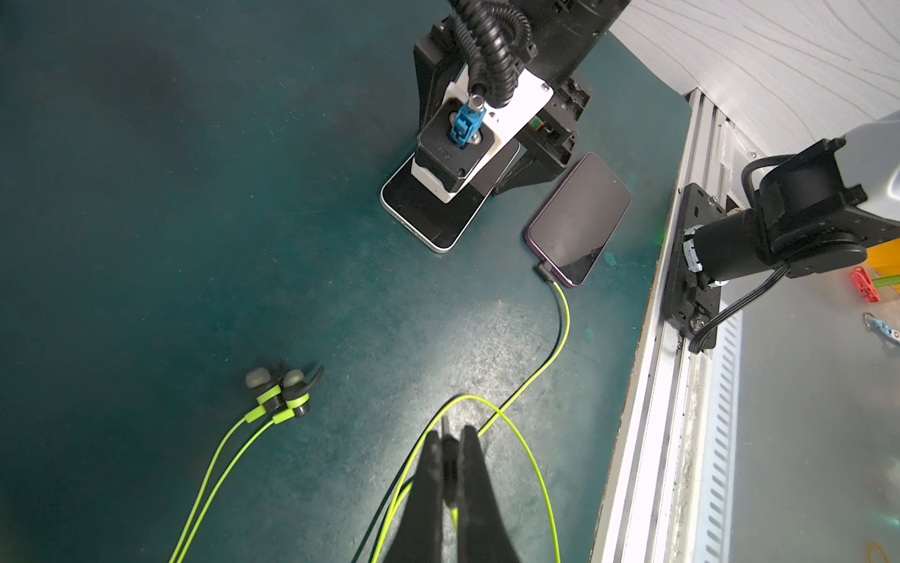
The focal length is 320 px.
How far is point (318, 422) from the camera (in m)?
0.194
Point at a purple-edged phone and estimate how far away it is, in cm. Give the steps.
Position in the image: (570, 229)
Edges: (551, 196), (607, 241)
Apparent size = √((607 − 551)² + (241 − 196)²) = 72 px
Actual size ≈ 7.5 cm
Distance = focal length × actual size / apparent size = 320 × 7.5 / 72 = 33.3 cm
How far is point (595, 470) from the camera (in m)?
0.253
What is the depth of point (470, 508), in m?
0.066
